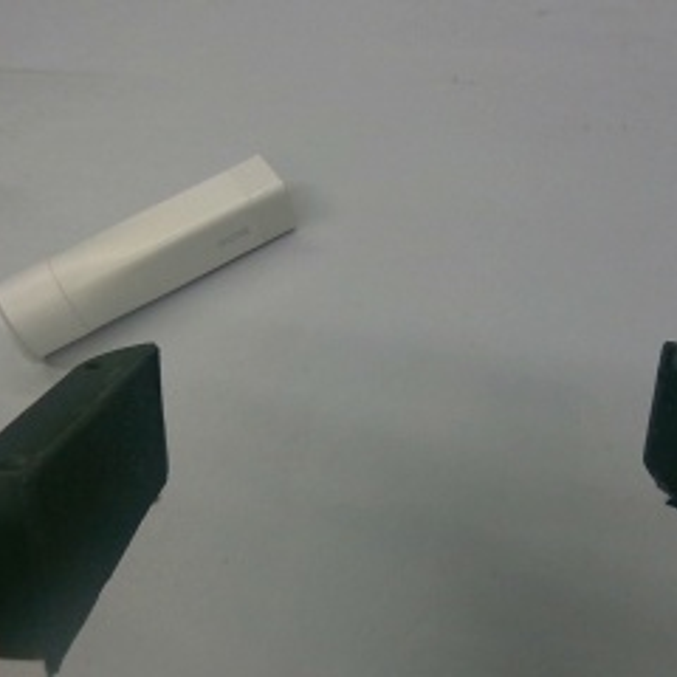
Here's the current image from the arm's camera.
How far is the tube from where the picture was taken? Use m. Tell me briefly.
The z-distance from the camera to the tube is 0.172 m.
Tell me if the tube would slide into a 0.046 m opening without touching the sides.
yes
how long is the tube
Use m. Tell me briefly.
Along its longest axis, the tube measures 0.085 m.
